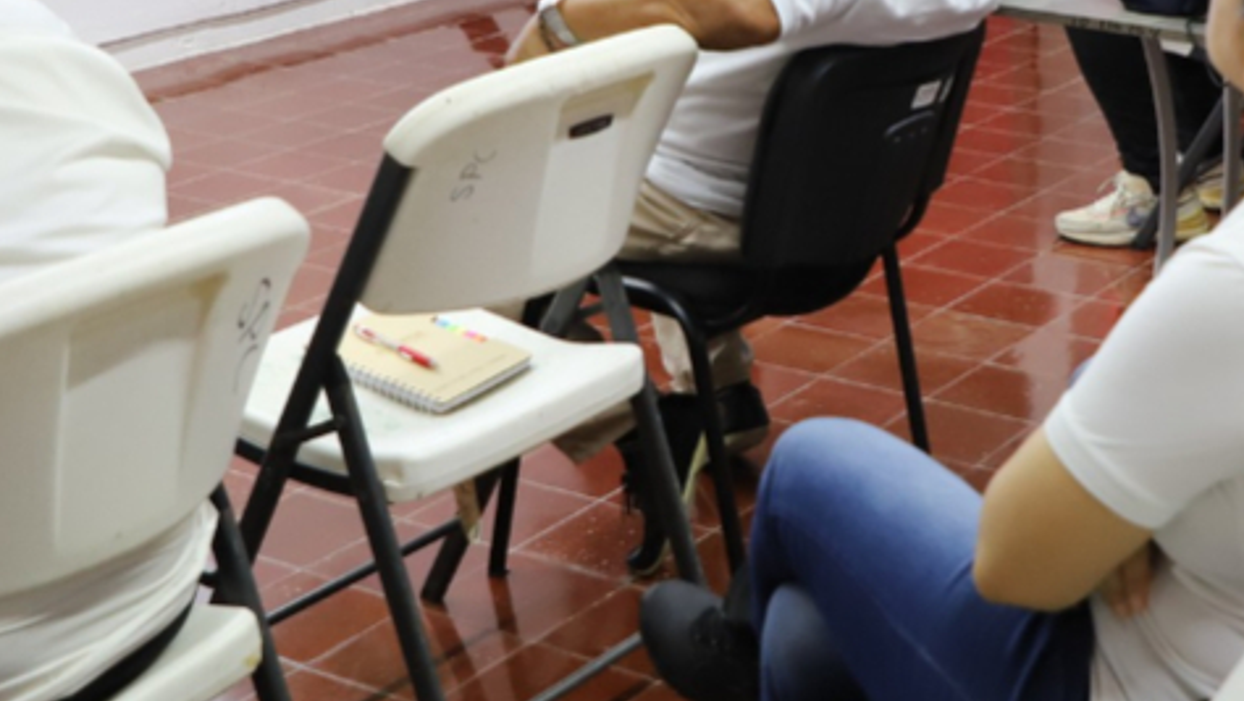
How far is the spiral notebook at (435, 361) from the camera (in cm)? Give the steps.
Endpoints: (356, 311), (519, 375)
Physical size ~ 20.0 cm
Size in the image = sqrt((519 - 356)**2 + (375 - 311)**2) = 175 px
Focal length ~ 2280 px
Depth = focal length * physical size / size in the image = 2280 * 20.0 / 175 = 260.6 cm
